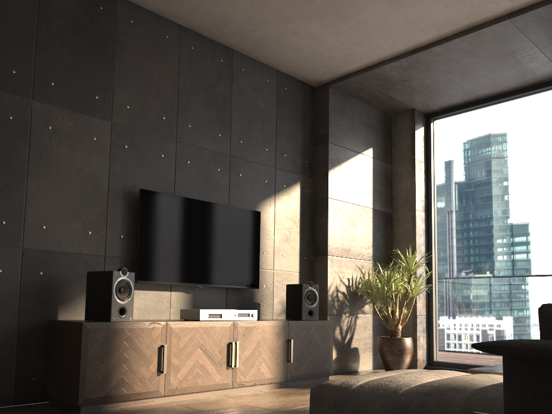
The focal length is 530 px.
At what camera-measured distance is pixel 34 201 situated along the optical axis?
3552 millimetres

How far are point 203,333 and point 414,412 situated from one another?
2166 millimetres

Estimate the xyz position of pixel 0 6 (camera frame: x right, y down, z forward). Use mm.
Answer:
(-1821, -1319, 3592)

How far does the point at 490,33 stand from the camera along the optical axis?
4.63 metres

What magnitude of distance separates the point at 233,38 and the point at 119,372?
308 centimetres

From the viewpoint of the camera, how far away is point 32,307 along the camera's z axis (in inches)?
135

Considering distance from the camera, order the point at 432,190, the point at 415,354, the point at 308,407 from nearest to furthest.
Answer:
the point at 308,407
the point at 415,354
the point at 432,190

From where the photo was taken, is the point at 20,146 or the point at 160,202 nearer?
the point at 20,146

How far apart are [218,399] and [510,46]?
392 centimetres

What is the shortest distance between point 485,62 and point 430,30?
82 centimetres

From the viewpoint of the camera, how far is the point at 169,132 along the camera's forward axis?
14.5ft

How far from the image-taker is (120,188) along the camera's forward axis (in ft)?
13.2

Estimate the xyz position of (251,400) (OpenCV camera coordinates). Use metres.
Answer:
(-0.18, 1.38, 3.65)

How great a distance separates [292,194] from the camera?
17.7ft

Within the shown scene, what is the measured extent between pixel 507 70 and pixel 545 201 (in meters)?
1.35

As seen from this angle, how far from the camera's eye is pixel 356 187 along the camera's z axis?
5.85 meters

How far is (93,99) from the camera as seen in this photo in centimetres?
397

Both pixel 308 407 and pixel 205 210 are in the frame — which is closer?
pixel 308 407

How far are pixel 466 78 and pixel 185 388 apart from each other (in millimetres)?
4104

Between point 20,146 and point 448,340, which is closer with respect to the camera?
point 20,146

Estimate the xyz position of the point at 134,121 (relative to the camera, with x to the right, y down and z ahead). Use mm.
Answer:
(-1110, -670, 4195)

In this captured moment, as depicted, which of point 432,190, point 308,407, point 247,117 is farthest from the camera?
point 432,190

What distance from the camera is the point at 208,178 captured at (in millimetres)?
4644
